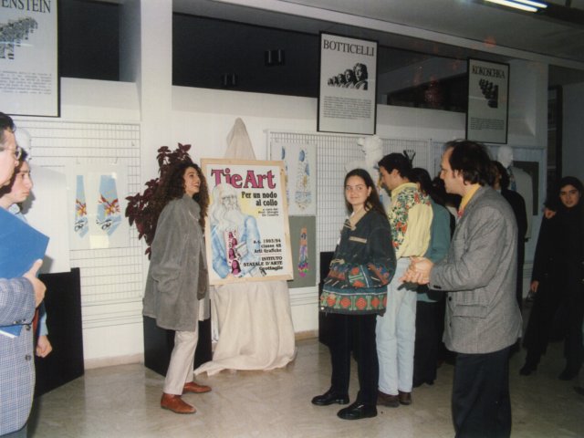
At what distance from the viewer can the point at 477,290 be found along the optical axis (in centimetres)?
229

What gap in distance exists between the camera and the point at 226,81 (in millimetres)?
8711

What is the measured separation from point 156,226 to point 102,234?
2.89 ft

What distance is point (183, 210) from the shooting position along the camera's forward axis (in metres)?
3.35

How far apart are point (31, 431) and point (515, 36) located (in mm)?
6126

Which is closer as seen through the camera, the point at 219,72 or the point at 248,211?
the point at 248,211

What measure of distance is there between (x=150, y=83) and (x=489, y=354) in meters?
3.43

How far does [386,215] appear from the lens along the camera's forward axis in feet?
10.8

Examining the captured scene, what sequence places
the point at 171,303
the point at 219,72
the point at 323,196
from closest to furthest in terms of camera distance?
the point at 171,303, the point at 323,196, the point at 219,72

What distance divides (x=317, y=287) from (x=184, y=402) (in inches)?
84.5

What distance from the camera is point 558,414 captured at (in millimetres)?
3410

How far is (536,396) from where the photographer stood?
3.71 m

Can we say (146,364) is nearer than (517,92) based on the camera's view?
Yes

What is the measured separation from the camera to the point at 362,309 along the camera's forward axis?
3.15m

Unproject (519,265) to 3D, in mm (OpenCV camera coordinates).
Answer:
(1986, 410, 4562)

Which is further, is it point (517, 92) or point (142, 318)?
point (517, 92)

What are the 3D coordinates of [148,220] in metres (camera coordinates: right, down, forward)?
(-1.12, 0.01, 4.07)

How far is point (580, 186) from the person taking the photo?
4090 mm

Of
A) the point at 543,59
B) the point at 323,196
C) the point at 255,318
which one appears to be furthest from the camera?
the point at 543,59

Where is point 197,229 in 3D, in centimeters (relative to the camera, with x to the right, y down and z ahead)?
(-61, 7, 339)

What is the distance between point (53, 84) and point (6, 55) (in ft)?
1.19

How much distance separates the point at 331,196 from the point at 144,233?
204 cm

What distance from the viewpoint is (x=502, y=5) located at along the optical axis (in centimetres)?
416
